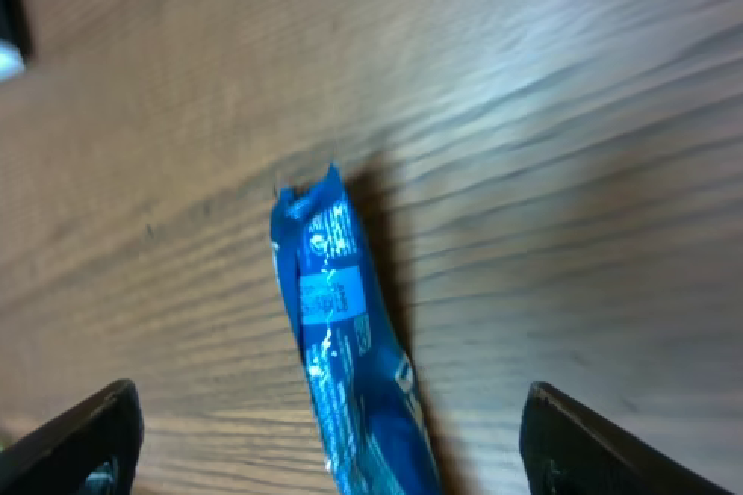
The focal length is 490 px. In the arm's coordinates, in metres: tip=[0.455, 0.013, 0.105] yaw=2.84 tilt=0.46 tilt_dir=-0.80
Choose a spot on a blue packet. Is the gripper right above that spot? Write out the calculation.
Blue packet: at (357, 368)
Where the gripper would land: (441, 260)
Gap right in the picture ≈ -0.020 m
Gap up in the picture ≈ -0.032 m
Picture right, in the arm's axes = (cos(yaw), sin(yaw)) = (cos(2.84), sin(2.84)) = (-0.955, 0.297)
Picture up, in the arm's axes = (-sin(yaw), cos(yaw)) = (-0.297, -0.955)
Move = gap right × picture right + gap up × picture up = -0.020 × (-0.955, 0.297) + (-0.032) × (-0.297, -0.955) = (0.029, 0.025) m
Target = tip + move = (0.455, 0.013) + (0.029, 0.025) = (0.484, 0.038) m
Length of the move = √(0.029² + 0.025²) = 0.038 m
Lined up (within 0.02 m)? 0.038 ≥ 0.02, so no
